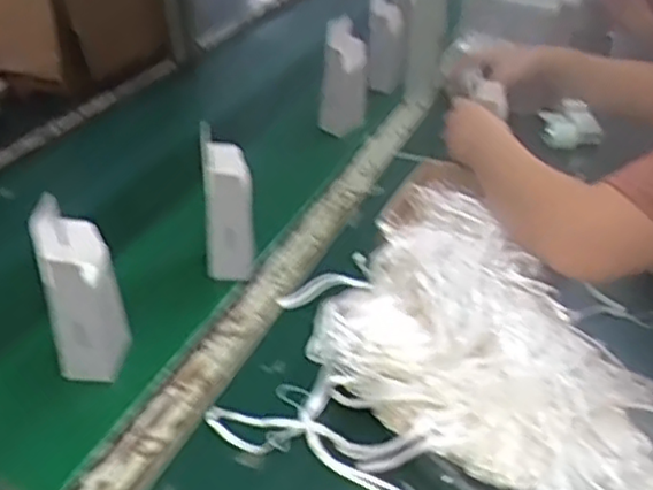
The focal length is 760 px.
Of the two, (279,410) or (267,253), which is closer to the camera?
(279,410)

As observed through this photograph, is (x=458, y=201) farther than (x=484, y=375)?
Yes

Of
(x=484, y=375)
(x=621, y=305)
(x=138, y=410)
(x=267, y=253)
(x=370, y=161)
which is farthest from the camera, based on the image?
(x=370, y=161)

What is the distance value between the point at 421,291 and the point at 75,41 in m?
0.730

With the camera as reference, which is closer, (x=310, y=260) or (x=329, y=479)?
(x=329, y=479)

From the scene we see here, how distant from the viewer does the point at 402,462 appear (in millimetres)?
580

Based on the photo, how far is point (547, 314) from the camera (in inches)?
25.97

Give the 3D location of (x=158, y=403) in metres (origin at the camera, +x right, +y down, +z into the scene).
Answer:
(-0.142, 0.134, 0.647)

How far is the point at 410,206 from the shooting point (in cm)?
84.7

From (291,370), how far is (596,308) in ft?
1.068

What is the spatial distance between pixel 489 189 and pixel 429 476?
35.9cm

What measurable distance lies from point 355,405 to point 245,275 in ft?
0.740

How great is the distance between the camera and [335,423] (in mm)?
635

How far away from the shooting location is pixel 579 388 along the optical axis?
1.976 feet

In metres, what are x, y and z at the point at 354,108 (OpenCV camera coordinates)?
(0.040, -0.192, 1.087)

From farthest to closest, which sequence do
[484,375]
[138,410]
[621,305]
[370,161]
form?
1. [370,161]
2. [621,305]
3. [138,410]
4. [484,375]

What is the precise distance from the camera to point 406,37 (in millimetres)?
1202

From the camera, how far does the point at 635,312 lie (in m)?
0.771

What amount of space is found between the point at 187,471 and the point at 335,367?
144 millimetres

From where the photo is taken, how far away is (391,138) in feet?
3.600

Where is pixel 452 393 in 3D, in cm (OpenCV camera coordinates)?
(10.0, 11.8, 59.7)

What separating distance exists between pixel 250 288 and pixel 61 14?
0.558 metres

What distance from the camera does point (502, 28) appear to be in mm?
1261
